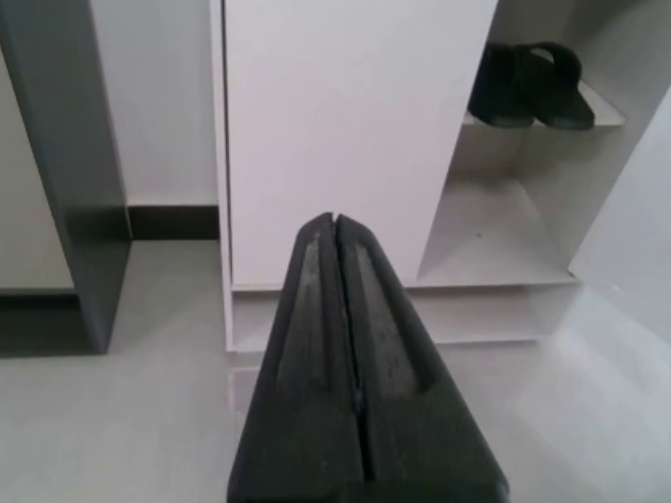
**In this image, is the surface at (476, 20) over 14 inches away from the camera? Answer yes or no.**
yes

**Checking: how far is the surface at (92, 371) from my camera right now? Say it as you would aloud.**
twenty-six inches

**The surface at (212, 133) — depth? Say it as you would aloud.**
thirty inches

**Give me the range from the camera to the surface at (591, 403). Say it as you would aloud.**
thirty inches

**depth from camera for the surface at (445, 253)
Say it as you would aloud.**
twenty-nine inches

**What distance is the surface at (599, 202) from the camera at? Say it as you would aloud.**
twenty-seven inches

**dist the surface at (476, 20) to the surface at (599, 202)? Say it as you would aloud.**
twelve inches

